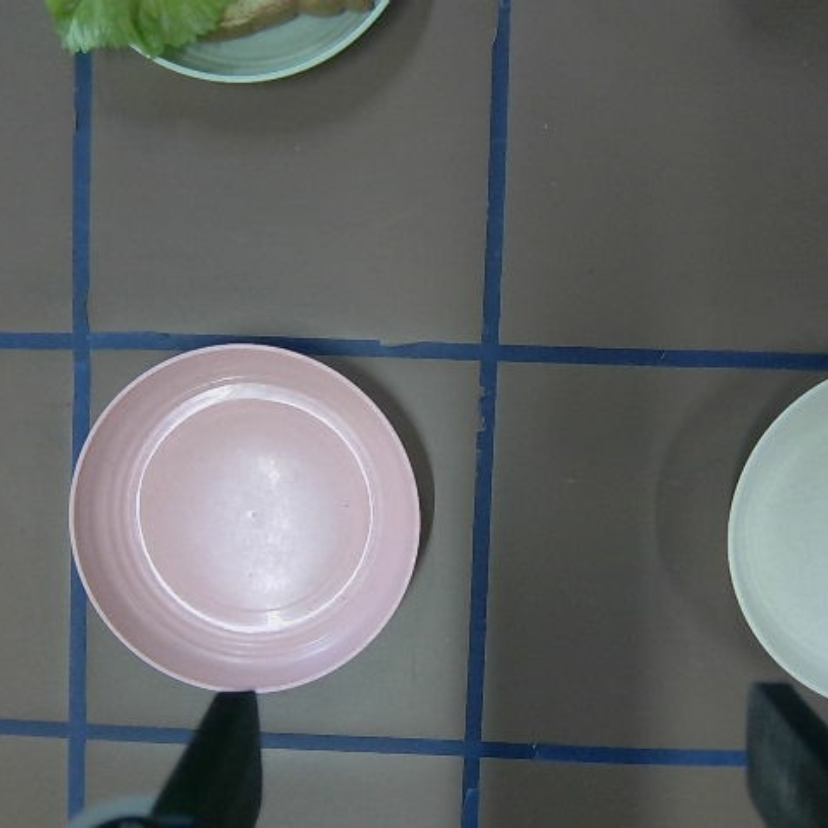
Seen from the wrist camera, the pink plate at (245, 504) is offset from the fingertips by five inches to the left.
